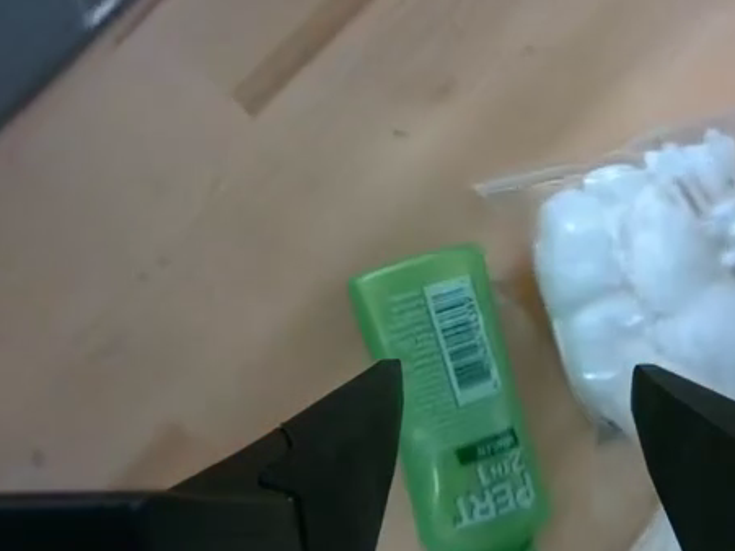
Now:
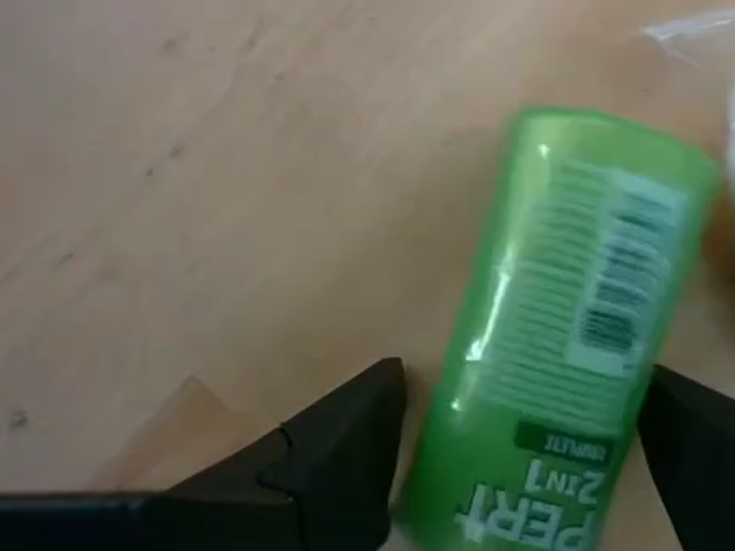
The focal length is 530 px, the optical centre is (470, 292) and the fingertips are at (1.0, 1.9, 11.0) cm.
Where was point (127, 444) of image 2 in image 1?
[123, 467]
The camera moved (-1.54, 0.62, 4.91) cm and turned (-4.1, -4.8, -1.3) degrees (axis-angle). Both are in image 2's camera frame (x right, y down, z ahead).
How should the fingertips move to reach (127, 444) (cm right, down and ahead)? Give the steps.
Match in image 1: (123, 467)
Lens distortion: small
With the camera's turn undone = (123, 467) rotated by (4.1, 4.8, 1.3) degrees = (186, 412)
Shift in x = 186 - 127 = 59 px
Pixels from centre = 186 - 470 = -284 px
Depth = (focal length × move right - pixels from centre × move ahead) / shift = (530 × (-1.54) - (-284) × 4.91) / 59 = (-816.2 - (-1394.44)) / 59 = 578.24 / 59 = 9.8 cm
Right of the camera = (x - centre x) × depth / focal length = (127 - 470) × 9.8 / 530 = -6.3 cm
Down from the camera = (y - centre y) × depth / focal length = (444 - 292) × 9.8 / 530 = 2.8 cm
Offset = (right, down, depth) - fingertips = (-6.3, 2.8, 9.8) - (1.0, 1.9, 11.0) = (-7.3, 0.9, -1.2) cm
Would the fingertips close on that exact spot? no
